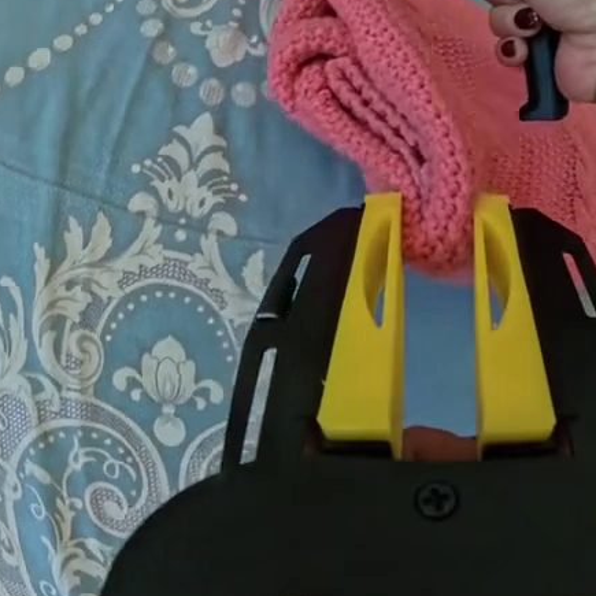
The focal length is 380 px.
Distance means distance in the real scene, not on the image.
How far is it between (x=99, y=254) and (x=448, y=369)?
0.253m

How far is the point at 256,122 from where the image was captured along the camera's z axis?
25.8 cm

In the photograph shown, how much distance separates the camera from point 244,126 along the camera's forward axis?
25.6cm

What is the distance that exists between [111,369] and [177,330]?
0.154 ft

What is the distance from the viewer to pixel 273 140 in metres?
0.261

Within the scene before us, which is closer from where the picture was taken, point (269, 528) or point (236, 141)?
point (269, 528)

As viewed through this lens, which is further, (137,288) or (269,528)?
(137,288)

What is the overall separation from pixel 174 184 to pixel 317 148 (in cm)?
10.5

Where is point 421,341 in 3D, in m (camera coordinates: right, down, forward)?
(0.090, 0.035, 0.279)

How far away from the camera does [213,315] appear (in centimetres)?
24.4

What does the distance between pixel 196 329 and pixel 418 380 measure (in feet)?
0.515

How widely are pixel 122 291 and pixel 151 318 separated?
23mm

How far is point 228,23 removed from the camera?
0.253 meters

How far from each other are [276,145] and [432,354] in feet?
0.629

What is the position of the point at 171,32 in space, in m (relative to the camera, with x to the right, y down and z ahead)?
(-0.110, -0.184, 0.242)

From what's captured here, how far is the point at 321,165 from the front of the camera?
0.270 m

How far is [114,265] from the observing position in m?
0.229

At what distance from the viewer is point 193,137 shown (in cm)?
24.6

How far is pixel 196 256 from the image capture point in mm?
243

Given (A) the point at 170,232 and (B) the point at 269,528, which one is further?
(A) the point at 170,232

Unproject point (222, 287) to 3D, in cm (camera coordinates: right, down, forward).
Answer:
(-4.8, -0.6, 24.7)
